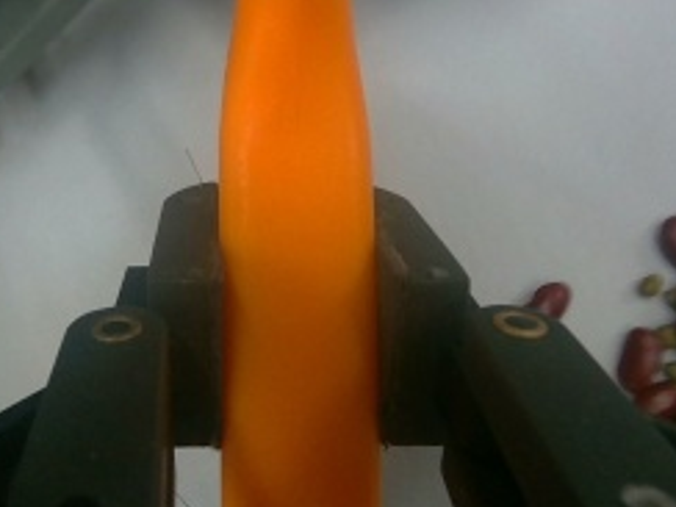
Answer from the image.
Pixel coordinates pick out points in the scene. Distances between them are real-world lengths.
<question>How far is the point at (x=114, y=236) located from the point at (x=283, y=90)? Round it. Don't use digits.</question>
<answer>Fourteen centimetres.</answer>
<question>How far is the point at (x=433, y=29) located from the orange handle at (x=295, y=187)? Round it. Don't use digits.</question>
<answer>Twelve centimetres.</answer>
<question>How far is the point at (x=646, y=364) located from the point at (x=192, y=380)? Round it. Don't use digits.</question>
<answer>Twelve centimetres.</answer>
